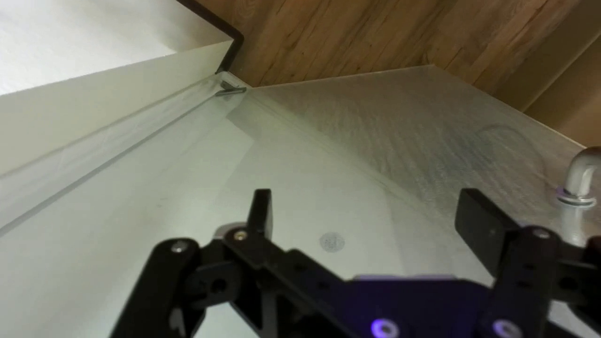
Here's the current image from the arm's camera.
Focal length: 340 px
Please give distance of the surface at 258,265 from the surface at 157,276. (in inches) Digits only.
1.1
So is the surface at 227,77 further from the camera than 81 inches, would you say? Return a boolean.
False
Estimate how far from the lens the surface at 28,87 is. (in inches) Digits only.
15.1
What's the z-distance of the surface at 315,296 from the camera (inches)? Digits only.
3.2
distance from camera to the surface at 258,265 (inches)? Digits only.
3.8
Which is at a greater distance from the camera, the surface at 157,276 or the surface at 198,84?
surface at 198,84
